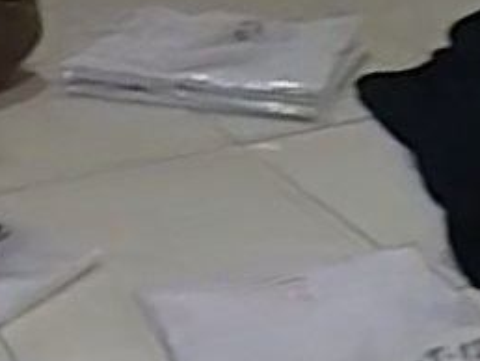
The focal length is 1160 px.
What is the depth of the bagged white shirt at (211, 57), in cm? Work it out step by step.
Edges: (68, 59), (354, 72)
True size ~ 38.9 cm
Size in the image = sqrt((354 - 68)**2 + (72 - 59)**2) = 286 px
Depth = focal length * true size / size in the image = 1160 * 38.9 / 286 = 157.8 cm
